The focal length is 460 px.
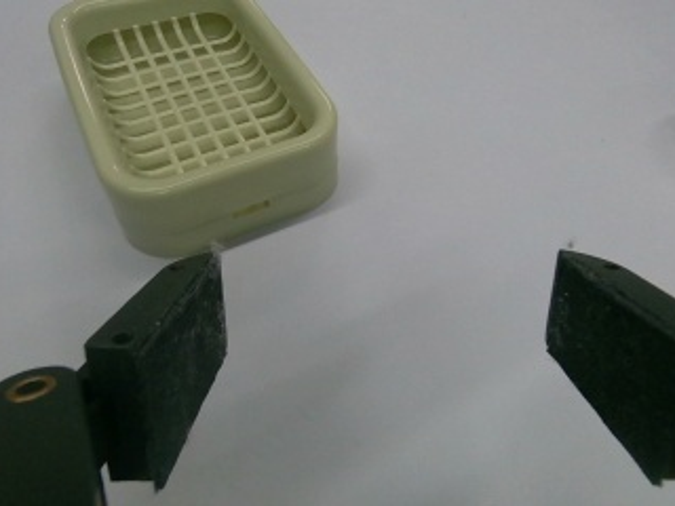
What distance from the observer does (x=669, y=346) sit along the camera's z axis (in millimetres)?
68

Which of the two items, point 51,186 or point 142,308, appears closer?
point 142,308

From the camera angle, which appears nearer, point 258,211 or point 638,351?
point 638,351

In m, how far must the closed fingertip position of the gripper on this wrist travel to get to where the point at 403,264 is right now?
0.060

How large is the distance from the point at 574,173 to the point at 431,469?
0.143m

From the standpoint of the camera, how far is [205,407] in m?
0.139

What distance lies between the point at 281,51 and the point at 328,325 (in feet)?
0.368

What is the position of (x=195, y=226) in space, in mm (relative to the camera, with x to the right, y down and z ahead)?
(-49, -9, 159)

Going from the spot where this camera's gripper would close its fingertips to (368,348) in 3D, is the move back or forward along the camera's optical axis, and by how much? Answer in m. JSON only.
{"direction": "forward", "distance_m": 0.039}

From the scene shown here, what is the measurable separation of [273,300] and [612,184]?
157mm

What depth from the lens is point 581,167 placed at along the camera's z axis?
0.205 metres

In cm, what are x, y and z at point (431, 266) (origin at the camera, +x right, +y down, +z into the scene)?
(3.5, 0.5, 17.1)

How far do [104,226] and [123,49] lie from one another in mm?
87

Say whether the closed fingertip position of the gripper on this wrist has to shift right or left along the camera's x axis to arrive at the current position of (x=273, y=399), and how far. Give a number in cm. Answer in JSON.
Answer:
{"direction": "left", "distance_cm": 3.0}

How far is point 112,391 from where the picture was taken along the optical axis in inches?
2.61

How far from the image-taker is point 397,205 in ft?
0.611

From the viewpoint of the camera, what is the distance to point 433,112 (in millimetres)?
219

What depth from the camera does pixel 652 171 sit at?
206 millimetres

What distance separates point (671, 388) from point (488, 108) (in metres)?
0.182

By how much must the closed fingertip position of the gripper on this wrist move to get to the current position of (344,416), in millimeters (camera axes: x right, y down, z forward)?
(-8, 42, 26)

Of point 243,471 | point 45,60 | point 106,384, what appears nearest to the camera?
point 106,384

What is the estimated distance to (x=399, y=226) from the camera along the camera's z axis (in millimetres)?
181

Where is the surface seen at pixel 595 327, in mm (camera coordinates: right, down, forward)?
(48, 14, 84)

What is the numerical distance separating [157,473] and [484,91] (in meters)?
0.222

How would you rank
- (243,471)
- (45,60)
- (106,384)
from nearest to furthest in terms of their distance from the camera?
1. (106,384)
2. (243,471)
3. (45,60)

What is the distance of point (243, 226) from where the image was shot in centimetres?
17.0

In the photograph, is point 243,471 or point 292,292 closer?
point 243,471
